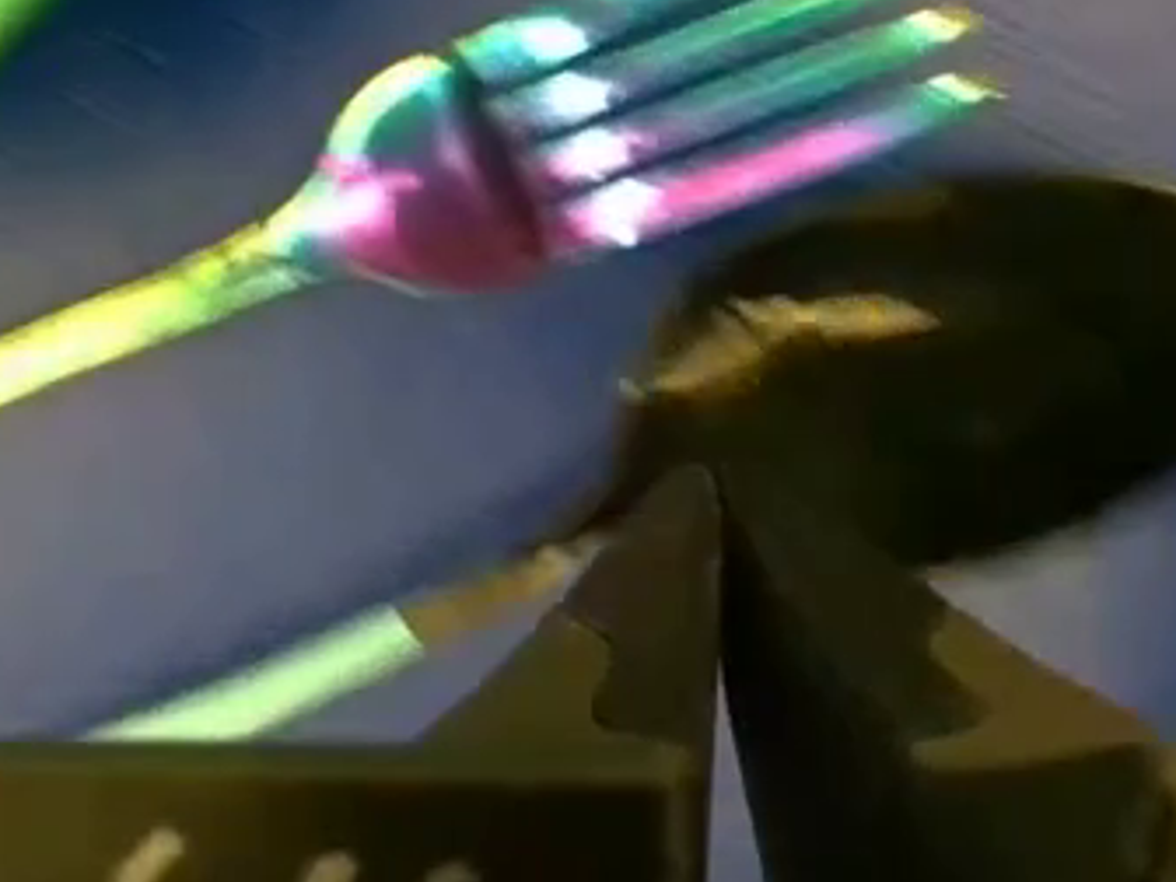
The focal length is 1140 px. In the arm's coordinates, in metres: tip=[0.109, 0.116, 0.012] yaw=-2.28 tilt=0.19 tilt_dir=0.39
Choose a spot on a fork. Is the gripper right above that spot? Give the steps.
Fork: pixel (558, 138)
Where the gripper would land: (717, 451)
Error right in the picture ≈ -0.018 m
Error up in the picture ≈ 0.033 m
Picture right, in the arm's axes = (cos(yaw), sin(yaw)) = (cos(-2.28), sin(-2.28)) = (-0.651, -0.759)
Picture up, in the arm's axes = (-sin(yaw), cos(yaw)) = (0.759, -0.651)
Move = error right × picture right + error up × picture up = -0.018 × (-0.651, -0.759) + 0.033 × (0.759, -0.651) = (0.037, -0.008) m
Goal = tip + move = (0.109, 0.116) + (0.037, -0.008) = (0.146, 0.108) m
Length of the move = √(0.037² + (-0.008)²) = 0.038 m
Lined up (within 0.02 m)? 0.038 ≥ 0.02, so no
